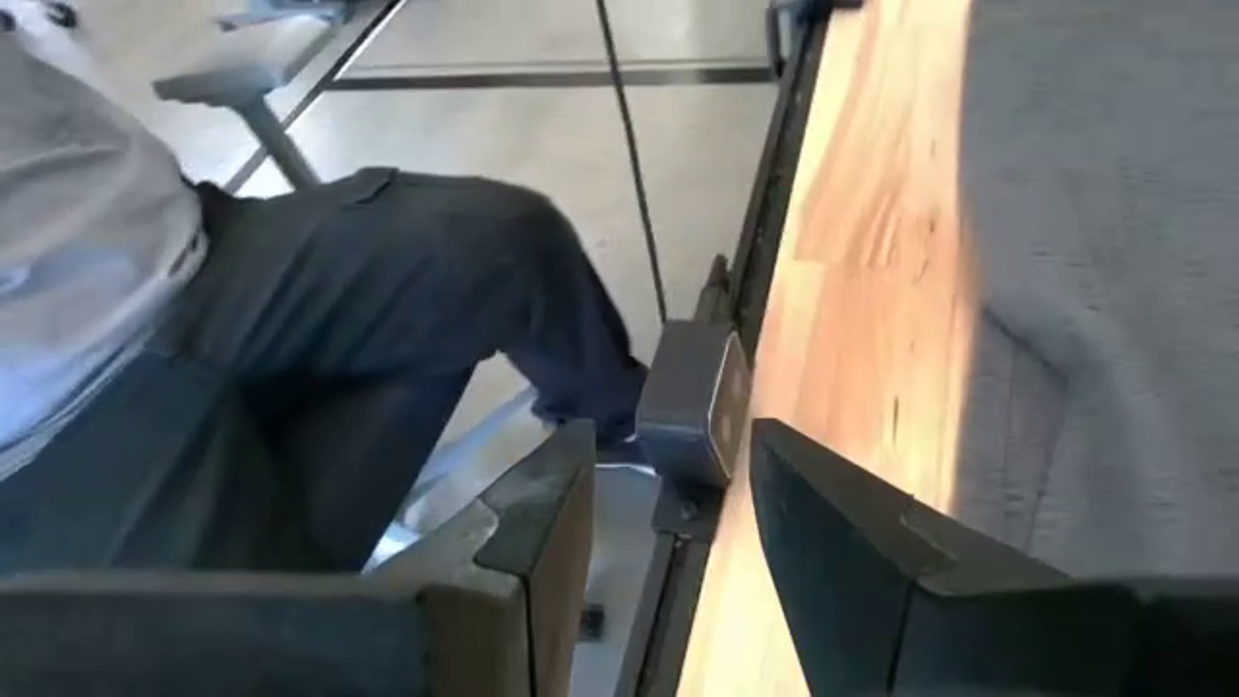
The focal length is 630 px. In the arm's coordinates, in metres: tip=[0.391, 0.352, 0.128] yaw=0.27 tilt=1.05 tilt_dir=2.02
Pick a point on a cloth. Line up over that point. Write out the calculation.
Cloth: pixel (1098, 484)
Going straight down, the gripper lands at: (765, 640)
Offset right in the image ≈ 0.116 m
Offset up in the image ≈ 0.041 m
Image right, in the arm's axes = (cos(yaw), sin(yaw)) = (cos(0.27), sin(0.27)) = (0.964, 0.267)
Image up, in the arm's axes = (-sin(yaw), cos(yaw)) = (-0.267, 0.964)
Move = offset right × image right + offset up × image up = 0.116 × (0.964, 0.267) + 0.041 × (-0.267, 0.964) = (0.101, 0.070) m
Target = tip + move = (0.391, 0.352) + (0.101, 0.070) = (0.492, 0.422) m
Length of the move = √(0.101² + 0.070²) = 0.123 m
Lined up before moving (within 0.02 m)? 0.123 ≥ 0.02, so no
